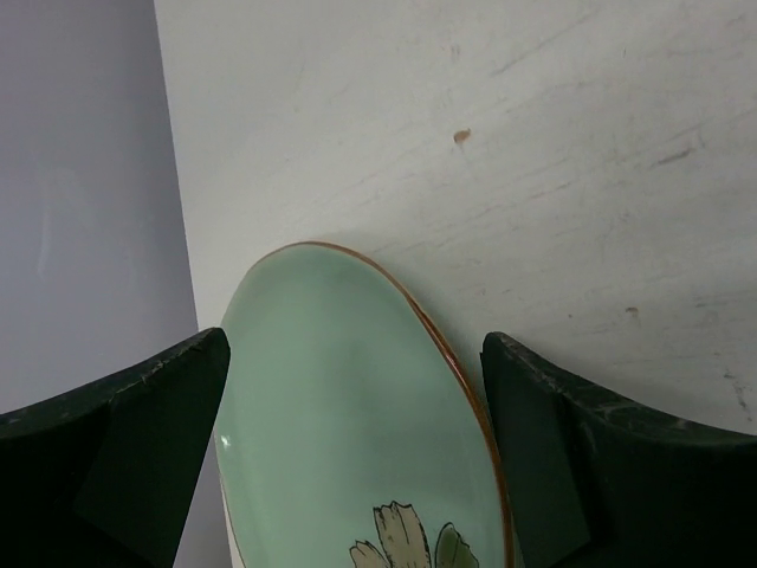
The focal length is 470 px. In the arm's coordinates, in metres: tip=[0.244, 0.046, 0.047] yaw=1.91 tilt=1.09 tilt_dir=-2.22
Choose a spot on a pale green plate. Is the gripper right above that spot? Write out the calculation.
Pale green plate: pixel (356, 440)
Where the gripper would land: (423, 330)
Offset right in the picture ≈ -0.045 m
Offset up in the picture ≈ -0.056 m
Picture right, in the arm's axes = (cos(yaw), sin(yaw)) = (cos(1.91), sin(1.91)) = (-0.333, 0.943)
Picture up, in the arm's axes = (-sin(yaw), cos(yaw)) = (-0.943, -0.333)
Move = offset right * picture right + offset up * picture up = -0.045 * (-0.333, 0.943) + (-0.056) * (-0.943, -0.333) = (0.068, -0.024) m
New position = tip + move = (0.244, 0.046) + (0.068, -0.024) = (0.312, 0.022) m
Length of the move = sqrt(0.068^2 + (-0.024)^2) = 0.072 m
Lined up (within 0.02 m)? 0.072 >= 0.02, so no
